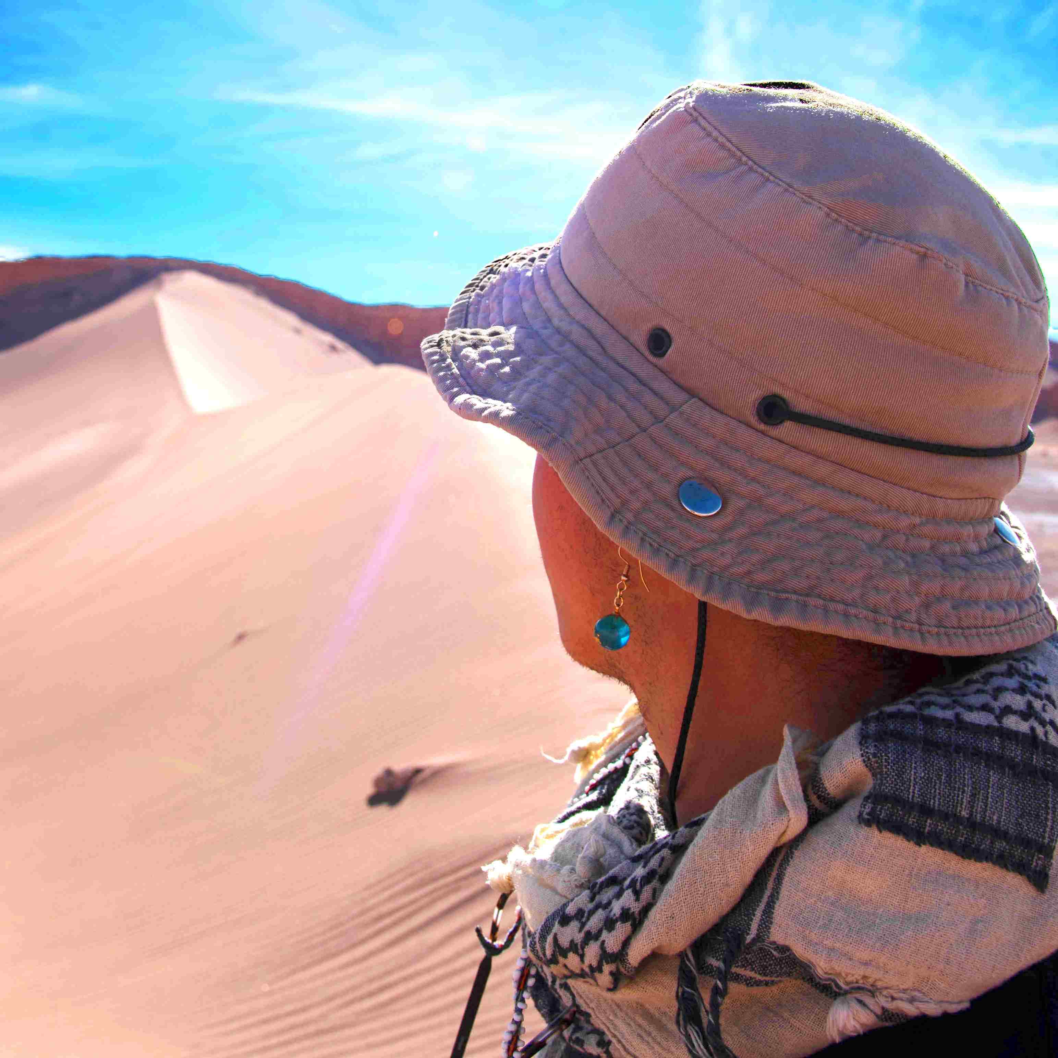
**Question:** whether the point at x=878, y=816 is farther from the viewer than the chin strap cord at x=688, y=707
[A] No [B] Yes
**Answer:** A

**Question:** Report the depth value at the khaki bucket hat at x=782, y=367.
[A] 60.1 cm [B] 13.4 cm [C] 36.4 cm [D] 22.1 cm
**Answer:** A

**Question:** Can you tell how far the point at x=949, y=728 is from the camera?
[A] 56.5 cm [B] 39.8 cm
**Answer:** A

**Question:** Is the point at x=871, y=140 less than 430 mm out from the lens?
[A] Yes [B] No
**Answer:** B

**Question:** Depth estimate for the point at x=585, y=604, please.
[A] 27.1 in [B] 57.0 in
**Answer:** A

